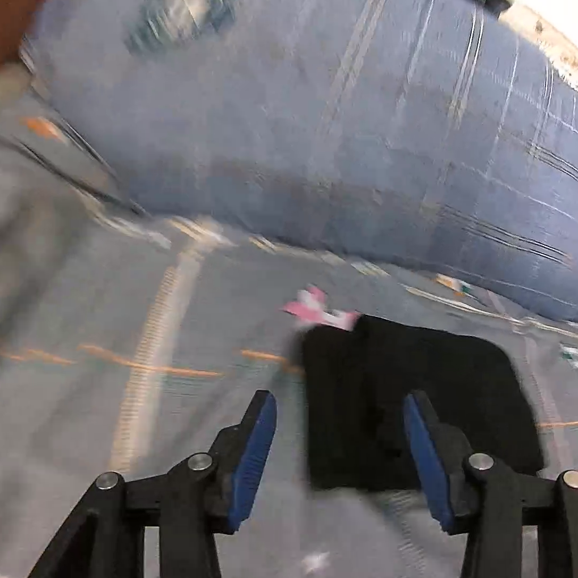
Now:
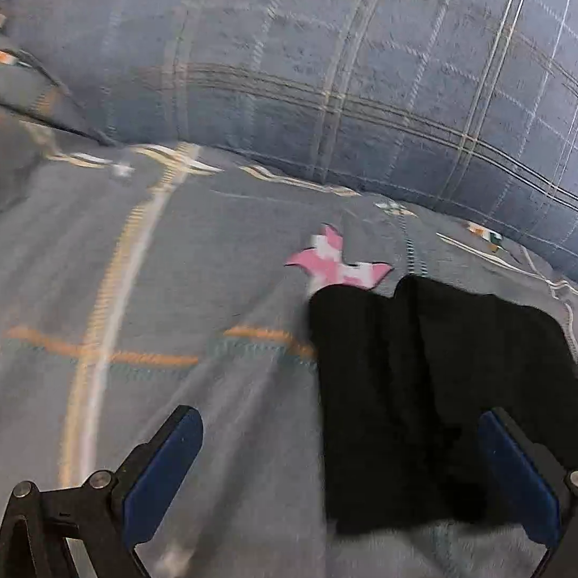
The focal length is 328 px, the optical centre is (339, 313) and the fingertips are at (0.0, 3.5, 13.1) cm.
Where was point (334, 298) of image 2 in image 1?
[316, 334]
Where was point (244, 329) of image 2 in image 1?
[253, 354]
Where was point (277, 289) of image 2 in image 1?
[276, 328]
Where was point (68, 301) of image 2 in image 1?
[125, 332]
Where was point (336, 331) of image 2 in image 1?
[317, 356]
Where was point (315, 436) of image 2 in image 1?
[302, 426]
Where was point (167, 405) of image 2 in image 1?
[199, 402]
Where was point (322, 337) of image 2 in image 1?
[307, 361]
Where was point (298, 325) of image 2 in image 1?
[290, 352]
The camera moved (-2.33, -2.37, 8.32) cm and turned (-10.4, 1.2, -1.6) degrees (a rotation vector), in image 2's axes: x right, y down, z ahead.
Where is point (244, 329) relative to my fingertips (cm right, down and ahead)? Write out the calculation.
Same point in image 1: (253, 354)
Lens distortion: small
Corrected for the turn = (253, 354) rotated by (10.4, -1.2, 1.6) degrees = (246, 292)
Shift in y = 292 - 329 = -37 px
Pixels from centre = 292 - 313 = -21 px
Depth = (focal length * move down - pixels from centre * move ahead) / shift = (328 * (-2.37) - (-21) * 8.32) / (-37) = (-777.36 - (-174.72)) / (-37) = -602.64 / (-37) = 16.3 cm
Right of the camera = (x - centre x) * depth / focal length = (244 - 339) * 16.3 / 328 = -4.7 cm
Down from the camera = (y - centre y) * depth / focal length = (329 - 313) * 16.3 / 328 = 0.8 cm
From the fingertips = (right, down, depth) - fingertips = (-4.7, 0.8, 16.3) - (0.0, 3.5, 13.1) = (-4.7, -2.7, 3.2) cm
Would the fingertips close on that exact spot? no
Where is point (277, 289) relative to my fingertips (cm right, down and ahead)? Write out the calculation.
Same point in image 1: (276, 328)
Lens distortion: too large to triangulate
Estimated depth ~ 18.5 cm
Right of the camera = (x - centre x) * depth / focal length = (277 - 339) * 18.5 / 328 = -3.5 cm
Down from the camera = (y - centre y) * depth / focal length = (289 - 313) * 18.5 / 328 = -1.4 cm
From the fingertips = (right, down, depth) - fingertips = (-3.5, -1.4, 18.5) - (0.0, 3.5, 13.1) = (-3.5, -4.9, 5.4) cm
Would the fingertips close on that exact spot? no
